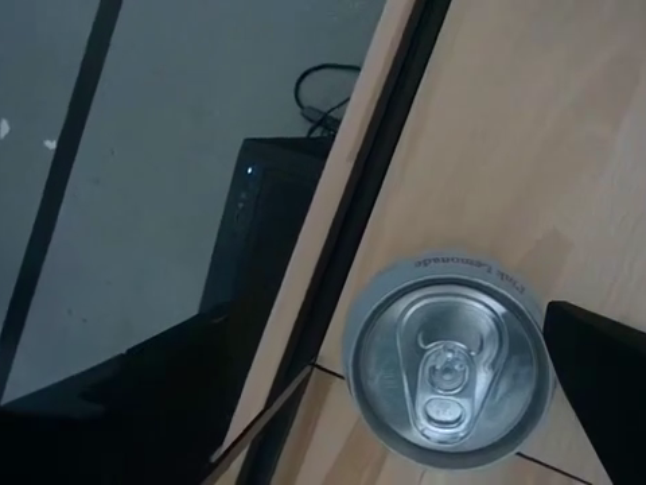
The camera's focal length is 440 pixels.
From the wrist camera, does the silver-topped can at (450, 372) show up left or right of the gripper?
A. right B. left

A

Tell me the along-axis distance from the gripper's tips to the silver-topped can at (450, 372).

0.2 in

